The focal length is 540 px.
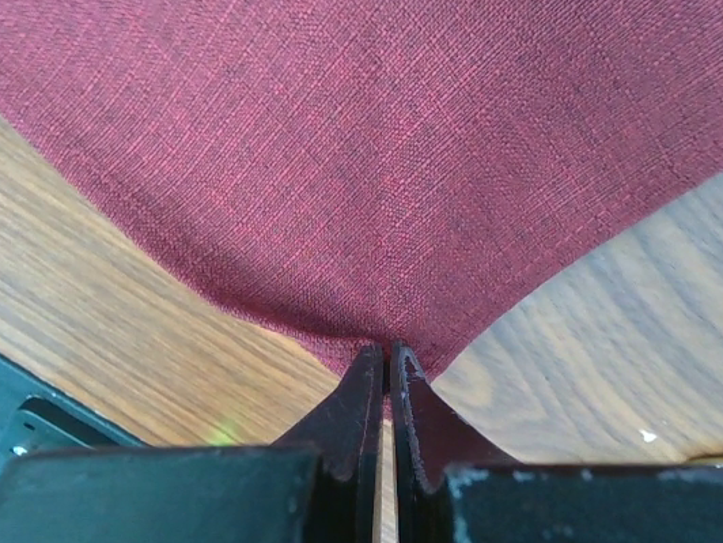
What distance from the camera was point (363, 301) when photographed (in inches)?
6.60

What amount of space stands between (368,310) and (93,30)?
10.8 cm

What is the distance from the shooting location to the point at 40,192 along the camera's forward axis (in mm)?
195

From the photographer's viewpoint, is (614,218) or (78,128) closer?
(614,218)

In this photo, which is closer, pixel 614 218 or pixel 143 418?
pixel 614 218

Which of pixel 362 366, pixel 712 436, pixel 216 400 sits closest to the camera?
pixel 362 366

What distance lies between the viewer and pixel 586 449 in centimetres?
19.9

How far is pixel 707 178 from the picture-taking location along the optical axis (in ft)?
0.410

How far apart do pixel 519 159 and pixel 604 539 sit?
0.391 feet

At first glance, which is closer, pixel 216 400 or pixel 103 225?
pixel 103 225

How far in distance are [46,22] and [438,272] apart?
12.7cm

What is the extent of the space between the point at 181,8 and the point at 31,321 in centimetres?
17.3

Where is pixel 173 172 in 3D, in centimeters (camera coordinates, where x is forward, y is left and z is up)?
(16.5, 5.7, 3.0)

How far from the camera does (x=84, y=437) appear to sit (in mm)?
285

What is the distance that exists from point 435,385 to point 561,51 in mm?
124

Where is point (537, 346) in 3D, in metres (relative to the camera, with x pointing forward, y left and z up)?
(0.174, -0.059, -0.025)

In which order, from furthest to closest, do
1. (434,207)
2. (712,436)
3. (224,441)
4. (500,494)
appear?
(224,441)
(712,436)
(434,207)
(500,494)

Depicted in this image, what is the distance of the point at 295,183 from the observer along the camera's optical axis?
156mm

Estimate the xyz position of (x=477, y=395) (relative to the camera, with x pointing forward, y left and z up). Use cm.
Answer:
(19.7, -4.4, -4.6)

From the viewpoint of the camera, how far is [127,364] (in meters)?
0.247

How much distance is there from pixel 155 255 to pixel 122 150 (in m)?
0.035

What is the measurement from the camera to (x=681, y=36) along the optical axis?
111mm

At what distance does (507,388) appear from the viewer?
19.0 centimetres
